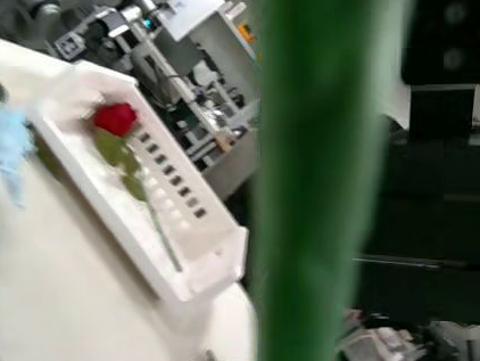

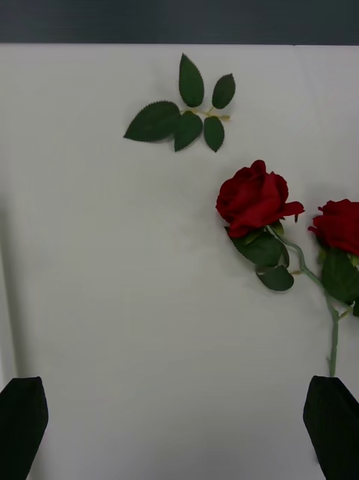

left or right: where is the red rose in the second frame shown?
right
